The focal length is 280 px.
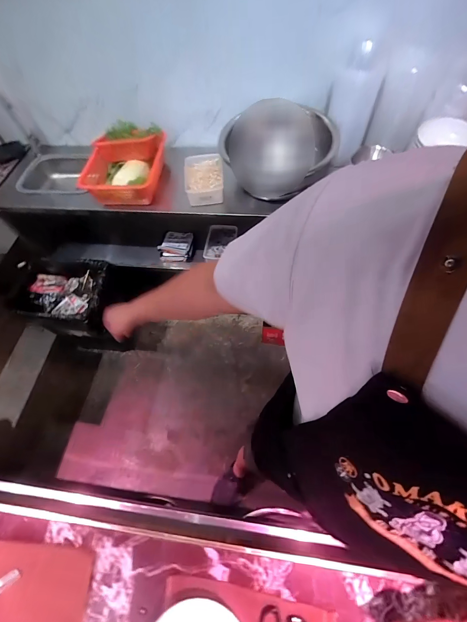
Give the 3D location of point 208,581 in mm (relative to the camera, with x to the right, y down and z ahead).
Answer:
(-45, 492, 500)

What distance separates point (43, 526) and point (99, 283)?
2.897ft

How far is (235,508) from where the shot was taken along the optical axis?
3.903ft

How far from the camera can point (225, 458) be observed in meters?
1.306

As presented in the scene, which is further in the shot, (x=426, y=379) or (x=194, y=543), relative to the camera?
(x=194, y=543)

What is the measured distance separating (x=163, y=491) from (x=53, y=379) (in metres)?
0.857

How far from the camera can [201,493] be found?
1236mm

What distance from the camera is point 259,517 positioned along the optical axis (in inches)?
34.15

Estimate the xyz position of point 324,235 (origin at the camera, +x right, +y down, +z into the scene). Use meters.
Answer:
(0.067, -0.056, 0.201)

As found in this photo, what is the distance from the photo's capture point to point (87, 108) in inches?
41.90

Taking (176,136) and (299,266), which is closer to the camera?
(299,266)

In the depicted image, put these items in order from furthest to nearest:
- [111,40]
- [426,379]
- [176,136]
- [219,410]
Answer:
[219,410] → [176,136] → [111,40] → [426,379]

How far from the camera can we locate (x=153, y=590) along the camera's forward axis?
0.505 metres

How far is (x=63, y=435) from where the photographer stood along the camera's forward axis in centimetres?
150.2

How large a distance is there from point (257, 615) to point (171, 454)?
3.022 ft

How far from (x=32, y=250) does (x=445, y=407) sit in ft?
5.147

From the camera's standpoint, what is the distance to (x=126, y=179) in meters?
1.015

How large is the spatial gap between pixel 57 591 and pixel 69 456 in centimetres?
100.1

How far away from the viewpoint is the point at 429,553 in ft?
0.874

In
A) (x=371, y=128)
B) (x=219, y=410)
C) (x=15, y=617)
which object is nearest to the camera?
(x=15, y=617)

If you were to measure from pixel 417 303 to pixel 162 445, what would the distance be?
1410 millimetres

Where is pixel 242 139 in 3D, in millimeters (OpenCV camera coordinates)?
(28, -521, 838)

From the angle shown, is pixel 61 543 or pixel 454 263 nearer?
pixel 454 263
